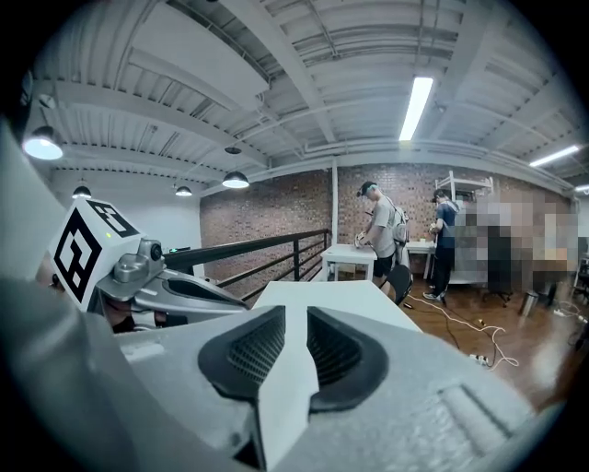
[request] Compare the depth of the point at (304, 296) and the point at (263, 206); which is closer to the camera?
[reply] point at (304, 296)
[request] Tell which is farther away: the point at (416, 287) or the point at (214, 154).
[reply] point at (214, 154)
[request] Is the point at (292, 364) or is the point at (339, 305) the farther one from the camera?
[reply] point at (339, 305)
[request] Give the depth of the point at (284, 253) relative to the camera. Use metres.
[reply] 3.59
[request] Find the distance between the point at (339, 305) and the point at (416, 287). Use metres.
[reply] 2.45
